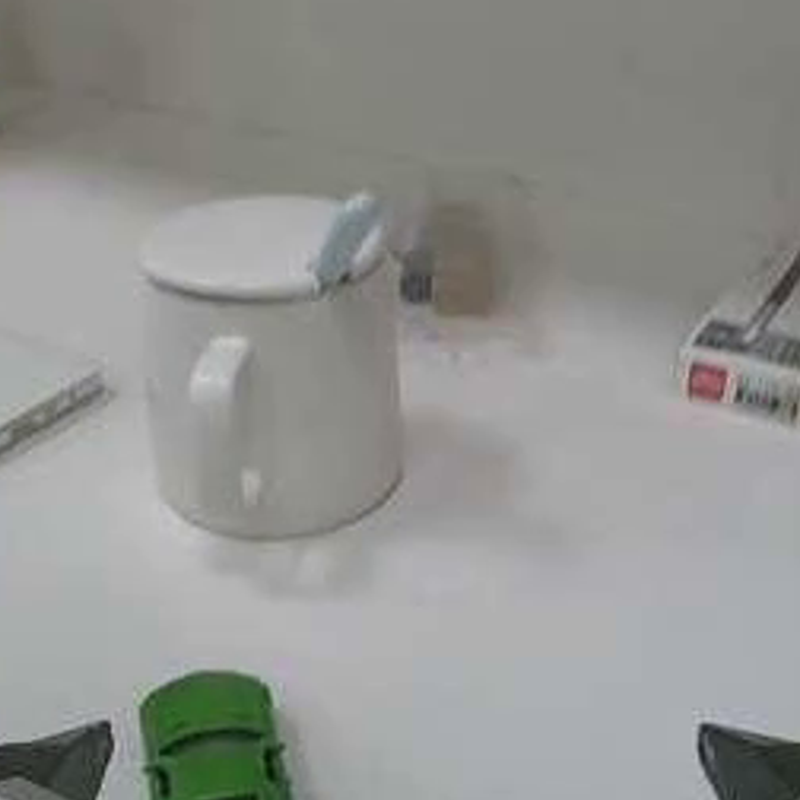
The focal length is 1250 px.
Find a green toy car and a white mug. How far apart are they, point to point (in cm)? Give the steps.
Green toy car: at (211, 722), depth ~ 33.7 cm
White mug: at (268, 360), depth ~ 39.9 cm
Difference across the image ~ 10.4 cm
Depth difference = 39.9 - 33.7 = 6.2 cm
Straight-line distance = sqrt(difference across the image**2 + depth difference**2) = sqrt(10.4**2 + 6.2**2) = 12.1 cm
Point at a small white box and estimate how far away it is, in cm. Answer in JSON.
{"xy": [760, 357], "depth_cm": 49.5}
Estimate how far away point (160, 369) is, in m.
0.421
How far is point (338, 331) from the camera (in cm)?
40.6
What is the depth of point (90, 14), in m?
0.868
